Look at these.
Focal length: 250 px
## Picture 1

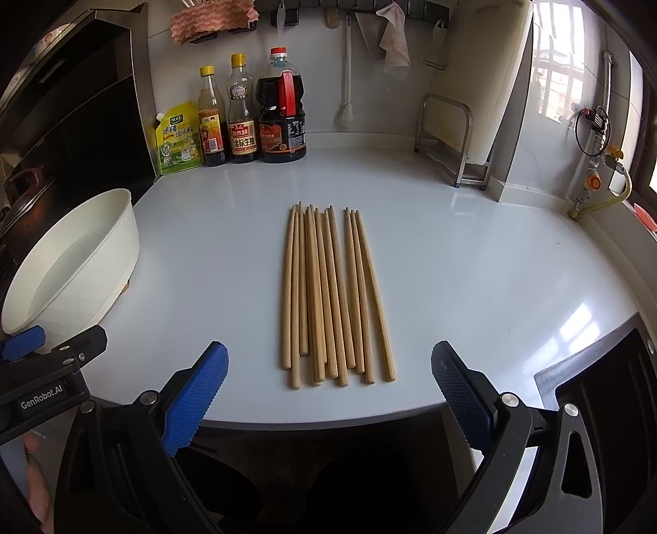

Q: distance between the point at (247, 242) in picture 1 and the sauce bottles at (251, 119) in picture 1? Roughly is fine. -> 33 cm
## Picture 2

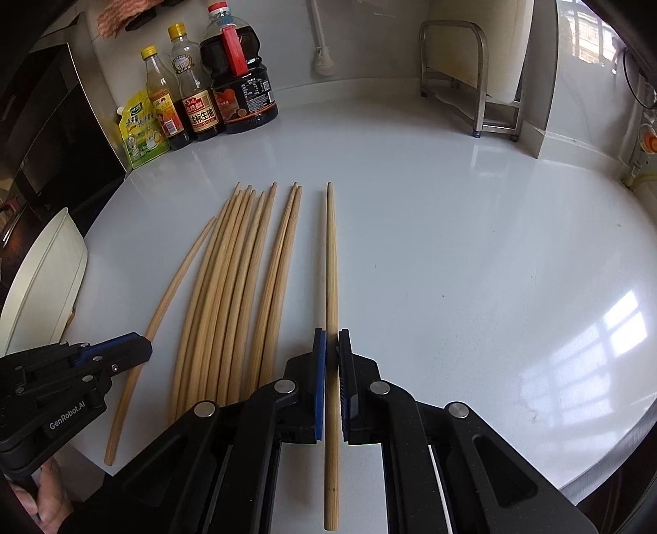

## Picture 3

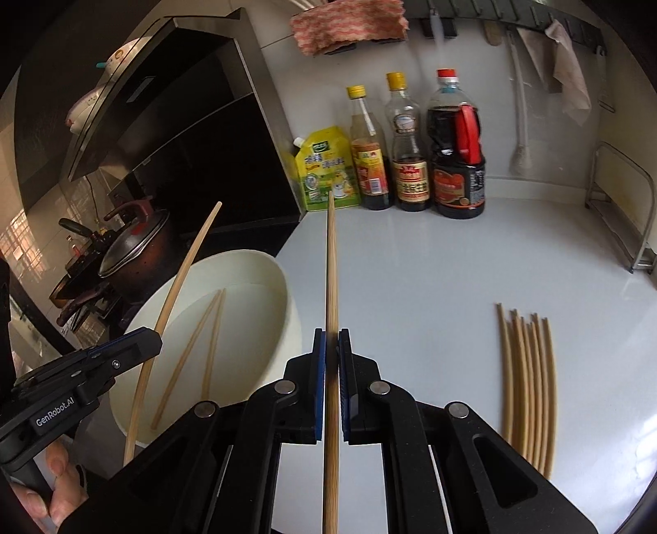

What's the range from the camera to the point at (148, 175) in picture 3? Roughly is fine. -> 58 cm
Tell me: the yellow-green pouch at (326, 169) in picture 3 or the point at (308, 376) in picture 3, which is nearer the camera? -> The point at (308, 376) in picture 3
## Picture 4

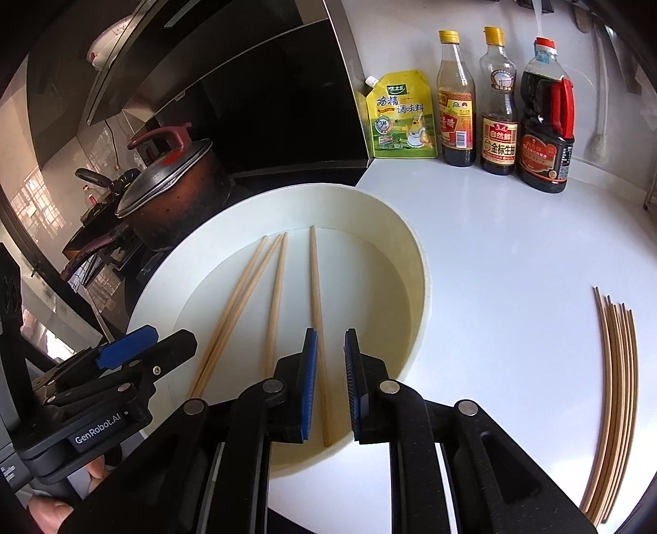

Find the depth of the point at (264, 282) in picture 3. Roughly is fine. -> 35 cm
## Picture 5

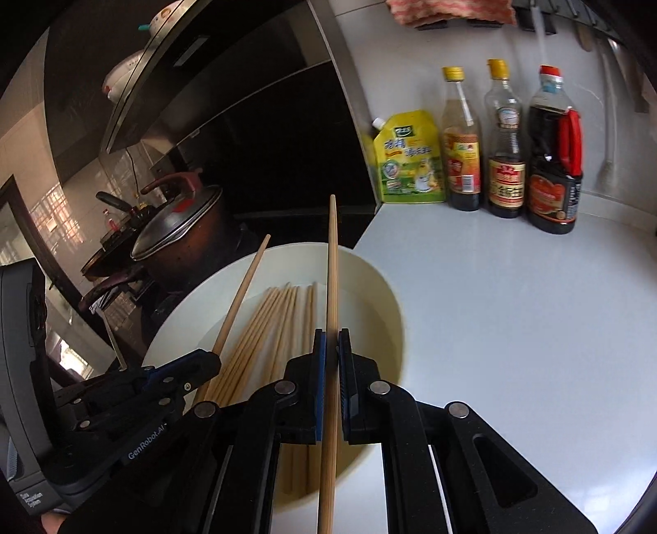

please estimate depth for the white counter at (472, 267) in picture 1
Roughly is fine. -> 27 cm
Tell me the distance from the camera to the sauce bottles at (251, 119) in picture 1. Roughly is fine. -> 44 cm
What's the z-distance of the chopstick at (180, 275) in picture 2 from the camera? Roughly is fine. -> 18 cm
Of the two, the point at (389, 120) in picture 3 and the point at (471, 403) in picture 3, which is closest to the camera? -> The point at (471, 403) in picture 3
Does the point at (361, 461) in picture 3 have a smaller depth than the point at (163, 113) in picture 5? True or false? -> True
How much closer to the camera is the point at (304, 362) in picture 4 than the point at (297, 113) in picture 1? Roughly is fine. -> 33 cm
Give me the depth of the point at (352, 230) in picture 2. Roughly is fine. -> 19 cm
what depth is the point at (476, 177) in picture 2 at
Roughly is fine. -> 21 cm
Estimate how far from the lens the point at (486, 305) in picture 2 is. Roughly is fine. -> 13 cm
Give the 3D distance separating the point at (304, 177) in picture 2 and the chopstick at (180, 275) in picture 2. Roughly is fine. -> 15 cm
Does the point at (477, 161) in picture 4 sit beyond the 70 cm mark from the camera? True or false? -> False
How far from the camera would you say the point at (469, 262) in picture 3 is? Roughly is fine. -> 32 cm
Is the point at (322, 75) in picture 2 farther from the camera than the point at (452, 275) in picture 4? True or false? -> True
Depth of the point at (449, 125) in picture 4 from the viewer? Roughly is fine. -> 32 cm
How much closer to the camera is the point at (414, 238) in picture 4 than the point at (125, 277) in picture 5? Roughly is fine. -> 16 cm
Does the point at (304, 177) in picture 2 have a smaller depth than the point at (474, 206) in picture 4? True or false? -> True
